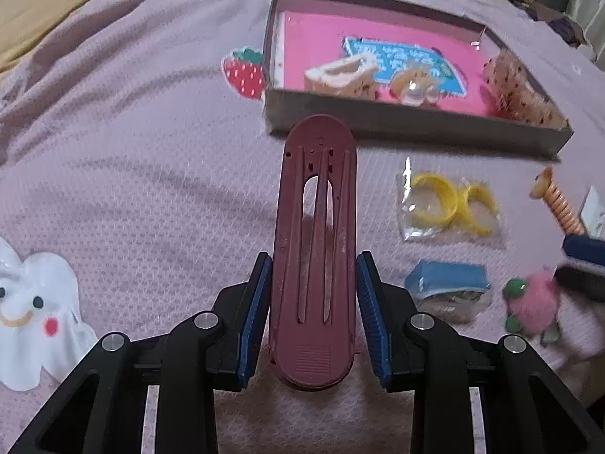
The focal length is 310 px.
Which object has less sideways clearance from the picture's left border, the long maroon hair clip or the pom-pom? the long maroon hair clip
Suppose a robot must pull the pom-pom, not push it, so it ends up further off-centre in the image. Which side of the pom-pom should the gripper hold, left or right? right
If this photo were flipped vertically, which side would the brown tray at (394, 123) be on, right or left? right
